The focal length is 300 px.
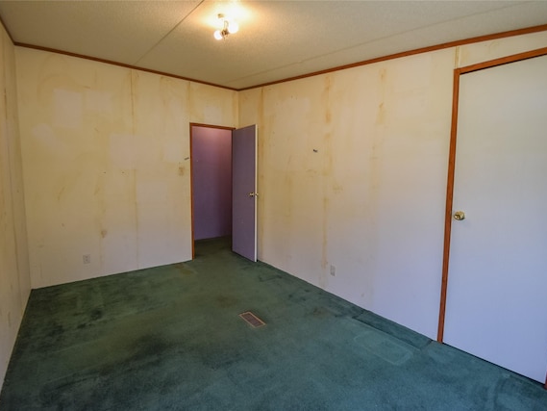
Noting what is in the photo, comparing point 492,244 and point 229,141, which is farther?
point 229,141

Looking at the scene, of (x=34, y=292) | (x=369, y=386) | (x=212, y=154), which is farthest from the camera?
(x=212, y=154)

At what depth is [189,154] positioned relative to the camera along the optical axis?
428cm

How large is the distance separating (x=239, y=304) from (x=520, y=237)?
8.02ft

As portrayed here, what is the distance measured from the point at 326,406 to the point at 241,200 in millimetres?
3219

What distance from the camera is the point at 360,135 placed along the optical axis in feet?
10.00

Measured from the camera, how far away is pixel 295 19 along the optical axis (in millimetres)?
2231

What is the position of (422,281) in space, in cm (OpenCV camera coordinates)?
(132, 67, 265)

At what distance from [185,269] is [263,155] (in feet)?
6.40

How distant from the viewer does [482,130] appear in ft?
7.41

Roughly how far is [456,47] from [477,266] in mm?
1730

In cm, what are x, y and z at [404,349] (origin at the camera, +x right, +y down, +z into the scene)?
(105, 116, 241)

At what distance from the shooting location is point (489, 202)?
225cm

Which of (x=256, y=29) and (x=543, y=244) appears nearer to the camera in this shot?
(x=543, y=244)

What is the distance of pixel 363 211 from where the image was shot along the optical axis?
306 cm

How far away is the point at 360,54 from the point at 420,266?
6.67 ft

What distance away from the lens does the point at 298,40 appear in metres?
2.61

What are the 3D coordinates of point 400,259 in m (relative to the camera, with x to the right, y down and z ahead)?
(1.18, 0.50, 2.79)

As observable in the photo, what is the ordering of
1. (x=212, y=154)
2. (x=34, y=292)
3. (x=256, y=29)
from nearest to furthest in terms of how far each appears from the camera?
(x=256, y=29) → (x=34, y=292) → (x=212, y=154)

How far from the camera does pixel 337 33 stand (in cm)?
242

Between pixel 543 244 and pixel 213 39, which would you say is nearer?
pixel 543 244

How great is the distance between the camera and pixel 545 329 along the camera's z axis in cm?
205

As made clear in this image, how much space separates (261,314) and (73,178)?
2668 millimetres
